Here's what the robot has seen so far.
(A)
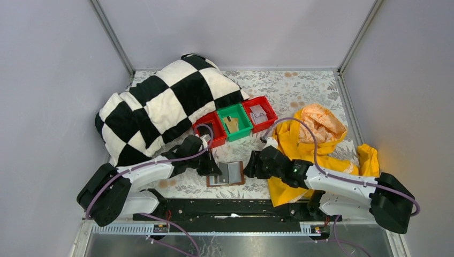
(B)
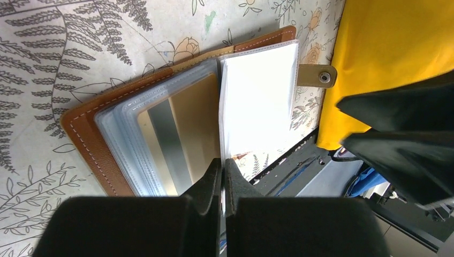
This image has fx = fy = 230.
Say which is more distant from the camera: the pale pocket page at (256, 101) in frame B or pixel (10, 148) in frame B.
the pale pocket page at (256, 101) in frame B
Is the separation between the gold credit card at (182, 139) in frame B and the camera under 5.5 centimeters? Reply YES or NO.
NO
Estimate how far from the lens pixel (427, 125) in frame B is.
19.9 centimeters
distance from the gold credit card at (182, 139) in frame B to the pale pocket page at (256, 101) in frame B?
6.3 centimeters
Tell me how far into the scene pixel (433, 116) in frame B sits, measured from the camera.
19.2 centimeters
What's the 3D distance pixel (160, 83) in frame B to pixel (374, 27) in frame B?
21.7 centimeters
